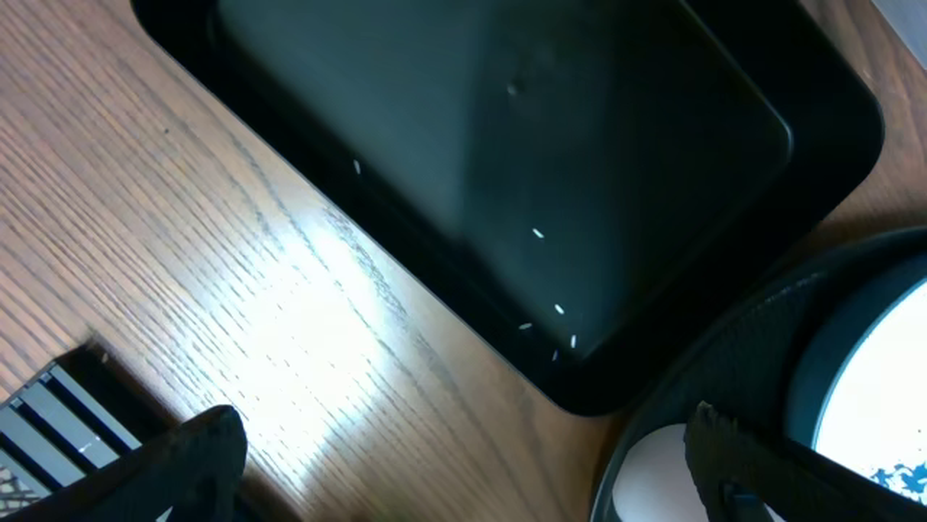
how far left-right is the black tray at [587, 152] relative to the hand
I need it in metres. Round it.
About 0.06 m to the right.
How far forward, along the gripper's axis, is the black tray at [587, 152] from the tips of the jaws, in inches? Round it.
Roughly 6 in ahead of the tips.
